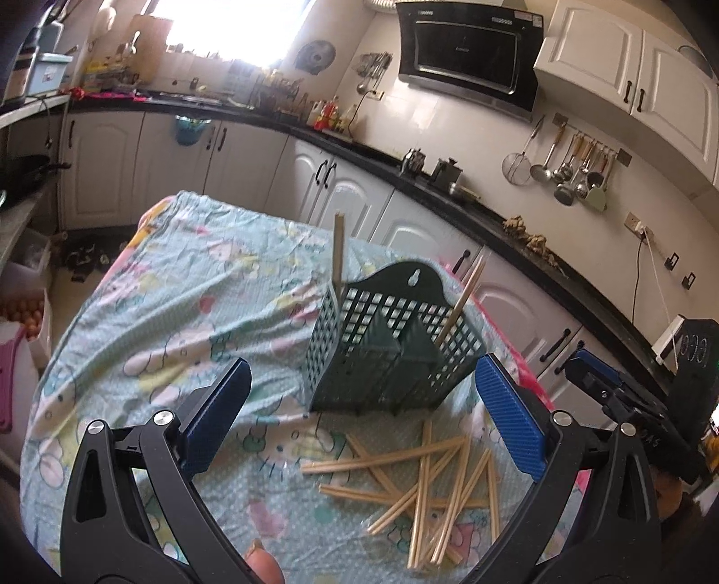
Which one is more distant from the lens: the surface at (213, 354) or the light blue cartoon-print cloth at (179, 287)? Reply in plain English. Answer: Between the surface at (213, 354) and the light blue cartoon-print cloth at (179, 287), the one lying at greater depth is the light blue cartoon-print cloth at (179, 287).
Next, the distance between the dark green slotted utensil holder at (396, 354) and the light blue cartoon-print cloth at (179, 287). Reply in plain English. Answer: Between the dark green slotted utensil holder at (396, 354) and the light blue cartoon-print cloth at (179, 287), the distance is 29.1 centimetres.
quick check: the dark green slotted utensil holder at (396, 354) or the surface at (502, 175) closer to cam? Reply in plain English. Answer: Of the dark green slotted utensil holder at (396, 354) and the surface at (502, 175), the one in front from the camera's view is the dark green slotted utensil holder at (396, 354).
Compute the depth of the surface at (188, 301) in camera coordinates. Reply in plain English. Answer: The estimated depth of the surface at (188, 301) from the camera is 29.7 centimetres.
